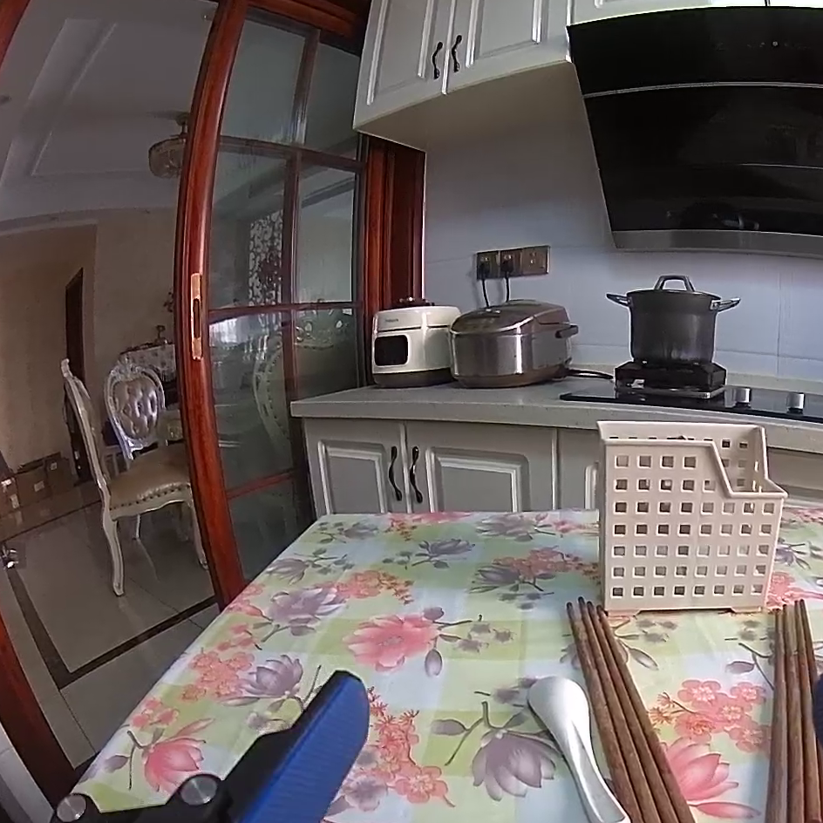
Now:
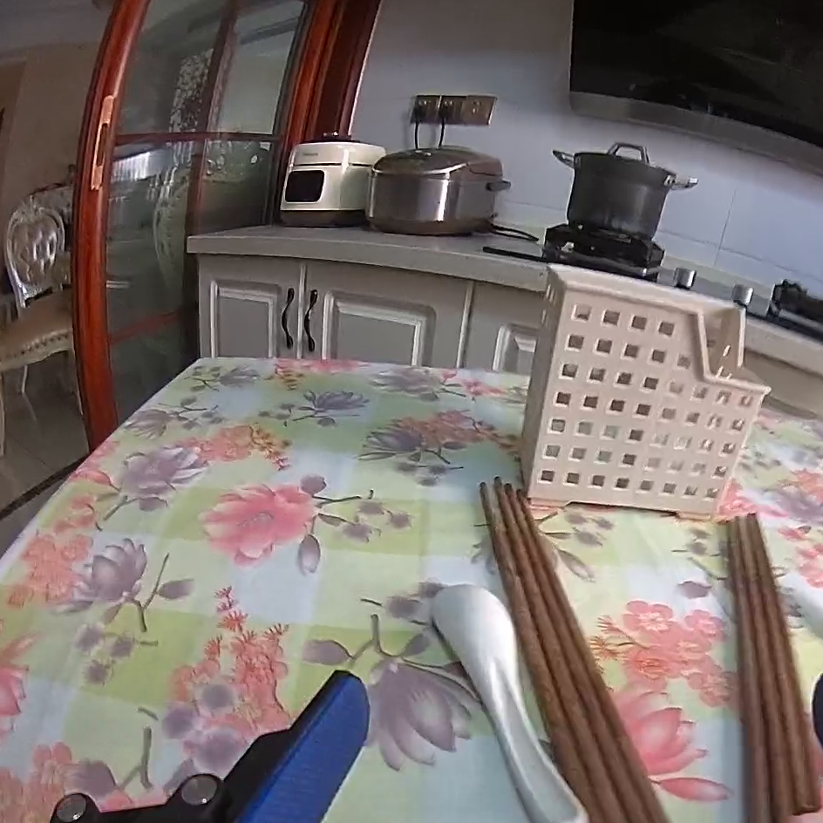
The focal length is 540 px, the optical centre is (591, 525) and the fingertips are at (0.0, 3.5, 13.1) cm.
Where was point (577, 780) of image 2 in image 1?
[629, 803]
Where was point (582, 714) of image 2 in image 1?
[637, 759]
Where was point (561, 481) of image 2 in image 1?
[629, 595]
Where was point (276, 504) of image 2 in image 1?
[405, 629]
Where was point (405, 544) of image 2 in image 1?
[508, 652]
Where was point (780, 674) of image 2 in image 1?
[807, 720]
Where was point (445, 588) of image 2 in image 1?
[538, 680]
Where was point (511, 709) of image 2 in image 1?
[583, 758]
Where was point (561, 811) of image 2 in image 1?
[613, 820]
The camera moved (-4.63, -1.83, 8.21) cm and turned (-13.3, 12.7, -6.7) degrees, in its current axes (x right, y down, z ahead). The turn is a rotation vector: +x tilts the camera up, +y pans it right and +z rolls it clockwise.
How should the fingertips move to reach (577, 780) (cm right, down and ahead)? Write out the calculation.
In image 1: (629, 803)
Lens distortion: too large to triangulate
Depth ≈ 19.0 cm
Right of the camera ≈ -0.5 cm
Down from the camera ≈ 9.8 cm
Offset = (right, down, depth) − fingertips = (-0.5, 9.8, 19.0) − (0.0, 3.5, 13.1) = (-0.5, 6.3, 5.9) cm
Is that point where the fingertips would close? no
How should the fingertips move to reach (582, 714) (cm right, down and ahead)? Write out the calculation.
In image 1: (637, 759)
Lens distortion: too large to triangulate
Depth ≈ 21.9 cm
Right of the camera ≈ -0.4 cm
Down from the camera ≈ 8.0 cm
Offset = (right, down, depth) − fingertips = (-0.4, 8.0, 21.9) − (0.0, 3.5, 13.1) = (-0.4, 4.5, 8.8) cm
Is that point where the fingertips would close? no
